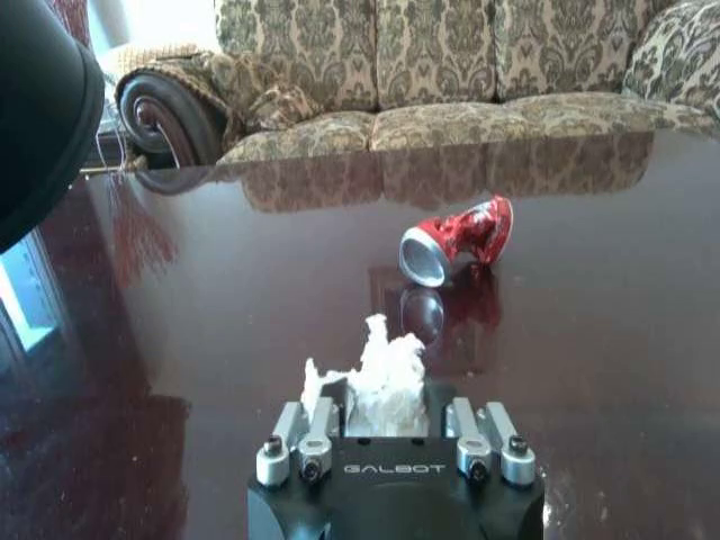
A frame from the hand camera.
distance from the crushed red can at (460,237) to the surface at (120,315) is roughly 37 centimetres
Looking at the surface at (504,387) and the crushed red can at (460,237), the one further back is the crushed red can at (460,237).
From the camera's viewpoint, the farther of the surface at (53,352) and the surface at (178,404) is the surface at (53,352).
